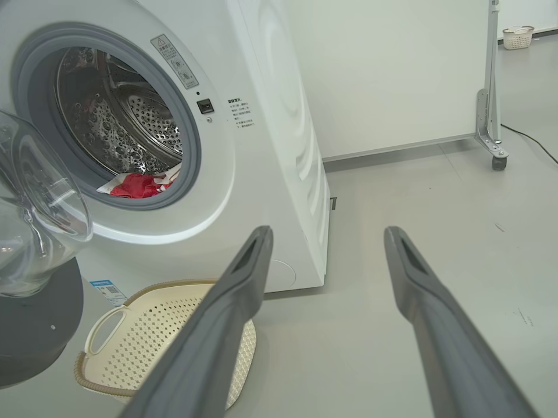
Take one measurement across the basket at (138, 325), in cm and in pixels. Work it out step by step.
Physical size: about 24.0 cm
Edge pixels: (91, 391), (170, 282)
Size in the image = sqrt((170 - 91)^2 + (391 - 282)^2) = 135 px
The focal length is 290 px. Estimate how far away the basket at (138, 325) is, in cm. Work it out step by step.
Distance = focal length * physical size / size in the image = 290 * 24.0 / 135 = 51.6 cm
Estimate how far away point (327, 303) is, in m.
0.668
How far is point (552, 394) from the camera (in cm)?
42.8
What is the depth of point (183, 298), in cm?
64.5
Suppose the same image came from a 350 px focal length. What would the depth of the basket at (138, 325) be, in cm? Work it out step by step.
Distance = focal length * physical size / size in the image = 350 * 24.0 / 135 = 62.2 cm
